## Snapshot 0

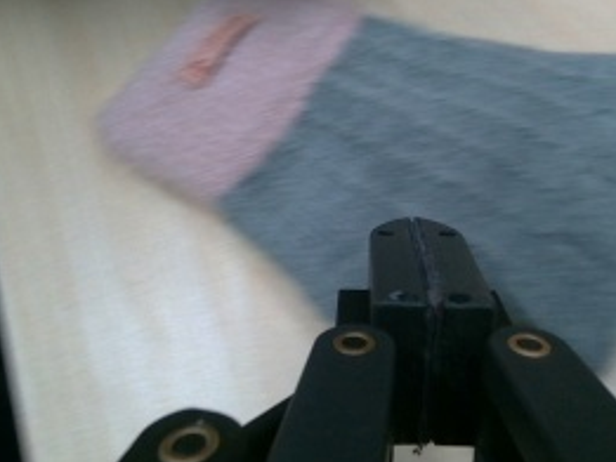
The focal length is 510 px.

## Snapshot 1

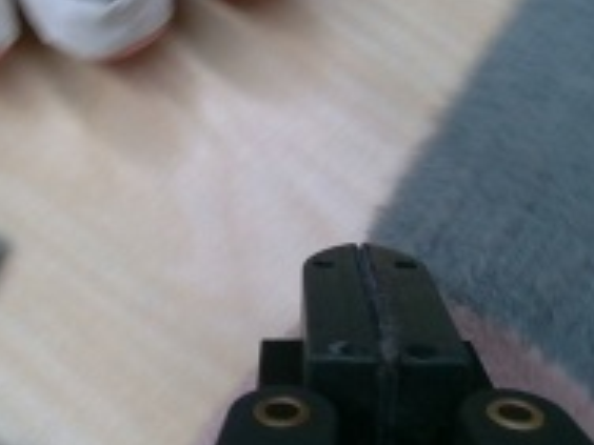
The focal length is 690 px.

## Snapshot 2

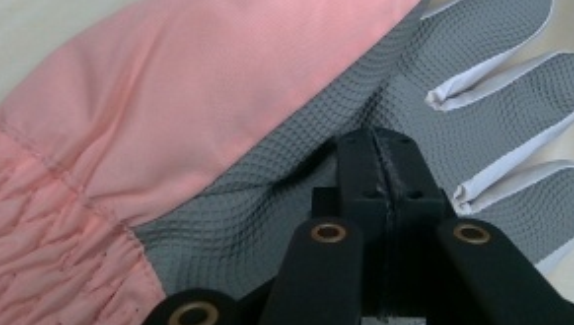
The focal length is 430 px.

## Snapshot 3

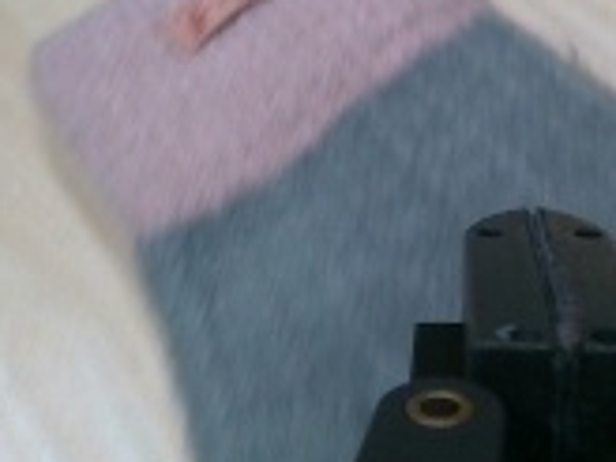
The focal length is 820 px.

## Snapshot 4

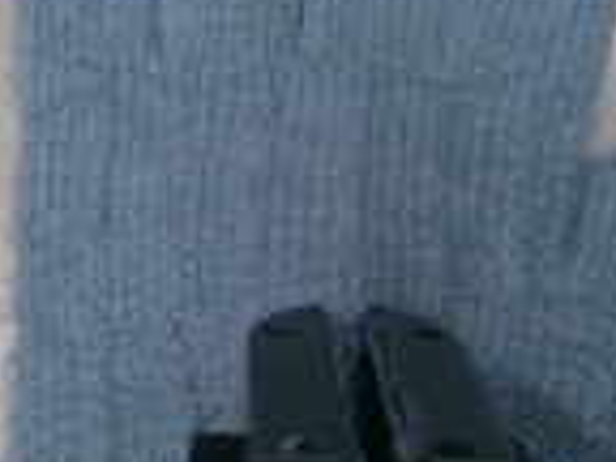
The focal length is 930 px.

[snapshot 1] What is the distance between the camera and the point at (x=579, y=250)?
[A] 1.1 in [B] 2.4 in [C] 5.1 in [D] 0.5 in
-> C
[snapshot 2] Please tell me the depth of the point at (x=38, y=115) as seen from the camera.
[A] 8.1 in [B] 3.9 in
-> B
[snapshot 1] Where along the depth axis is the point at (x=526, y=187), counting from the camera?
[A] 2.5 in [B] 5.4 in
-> B
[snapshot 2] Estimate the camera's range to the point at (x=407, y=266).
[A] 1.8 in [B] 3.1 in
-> B
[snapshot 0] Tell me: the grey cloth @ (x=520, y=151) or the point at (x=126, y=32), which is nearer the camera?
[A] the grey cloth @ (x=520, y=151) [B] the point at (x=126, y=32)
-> A
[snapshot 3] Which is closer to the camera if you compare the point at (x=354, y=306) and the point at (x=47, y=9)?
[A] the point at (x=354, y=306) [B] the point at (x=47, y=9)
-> A
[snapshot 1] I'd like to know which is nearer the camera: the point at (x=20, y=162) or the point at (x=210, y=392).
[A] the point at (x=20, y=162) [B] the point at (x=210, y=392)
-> B
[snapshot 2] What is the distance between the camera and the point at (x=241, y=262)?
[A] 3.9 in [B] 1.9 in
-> A
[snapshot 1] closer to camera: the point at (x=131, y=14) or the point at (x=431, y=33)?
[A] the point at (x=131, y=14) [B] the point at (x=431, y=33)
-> A
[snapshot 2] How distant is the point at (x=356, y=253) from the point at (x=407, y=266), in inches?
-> 0.7 in.
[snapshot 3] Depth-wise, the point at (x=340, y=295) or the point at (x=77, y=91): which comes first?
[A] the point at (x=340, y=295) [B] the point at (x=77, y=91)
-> A
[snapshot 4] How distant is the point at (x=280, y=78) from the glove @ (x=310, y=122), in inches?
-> 0.4 in.
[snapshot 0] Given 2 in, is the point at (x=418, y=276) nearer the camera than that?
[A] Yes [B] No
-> B
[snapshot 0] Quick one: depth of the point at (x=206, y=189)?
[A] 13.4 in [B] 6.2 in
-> B
